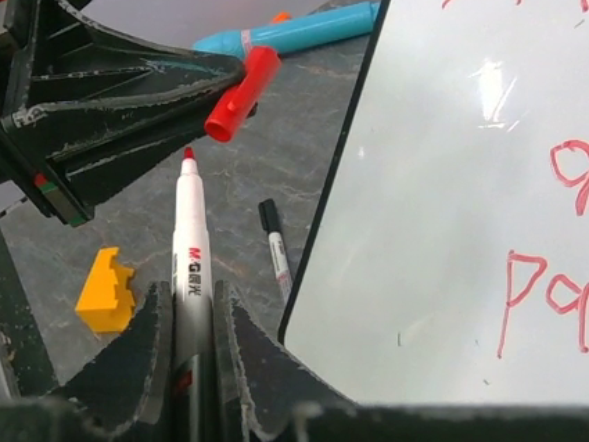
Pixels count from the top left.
- Depth estimate for the cap seen at column 240, row 96, please. Give it in cm. Round it. Reply in plain English.
- In this image, the depth of the cap seen at column 240, row 96 is roughly 21 cm.
- From this vantage point, how far off is the small black pen seen at column 276, row 254 in cm? Round it. Reply in plain English.
- The depth at the small black pen seen at column 276, row 254 is 46 cm.
- How far is pixel column 394, row 355 from me, looking through this camera in cm? Round it. Reply in plain English.
- The camera is separated from pixel column 394, row 355 by 32 cm.
- What distance separates pixel column 69, row 201 from the camera in cm? Round it. Reply in plain English.
- As far as I can tell, pixel column 69, row 201 is 23 cm from the camera.
- Answer this for the image: pixel column 334, row 223 closer to the camera than pixel column 67, row 13? (Y/N)
- N
- I need to know: is pixel column 96, row 130 over 50 cm from the camera? (Y/N)
- N
